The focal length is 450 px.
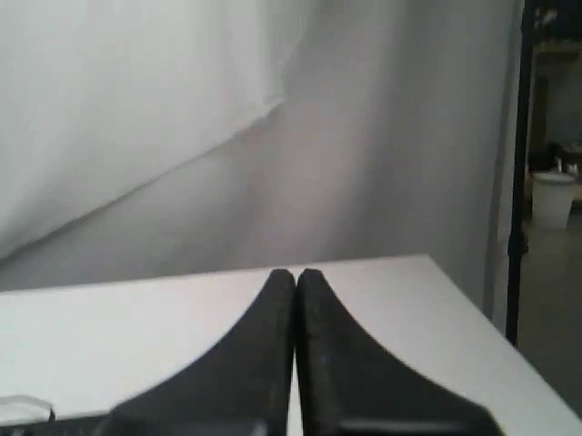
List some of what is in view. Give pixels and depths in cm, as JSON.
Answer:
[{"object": "dark post", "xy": [518, 163], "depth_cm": 94.0}]

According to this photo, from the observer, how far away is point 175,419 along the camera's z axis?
0.167 ft

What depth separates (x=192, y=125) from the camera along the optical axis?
0.845m

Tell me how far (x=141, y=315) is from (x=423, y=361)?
0.358m

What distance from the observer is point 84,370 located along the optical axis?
0.494 meters

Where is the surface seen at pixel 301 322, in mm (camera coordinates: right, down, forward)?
(2, 26, 94)

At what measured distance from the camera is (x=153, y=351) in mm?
521

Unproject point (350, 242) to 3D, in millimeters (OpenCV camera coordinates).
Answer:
(127, 91, 937)

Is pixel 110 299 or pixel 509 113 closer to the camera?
pixel 110 299

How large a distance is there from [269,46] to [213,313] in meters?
0.487

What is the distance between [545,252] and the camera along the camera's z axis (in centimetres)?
258.2

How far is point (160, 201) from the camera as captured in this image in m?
0.891

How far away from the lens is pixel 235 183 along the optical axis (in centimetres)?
89.0

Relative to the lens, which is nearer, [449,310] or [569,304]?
[449,310]

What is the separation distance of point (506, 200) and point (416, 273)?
422mm

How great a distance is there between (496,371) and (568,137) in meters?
3.419

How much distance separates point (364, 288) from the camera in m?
0.638

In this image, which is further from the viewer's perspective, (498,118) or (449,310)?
(498,118)
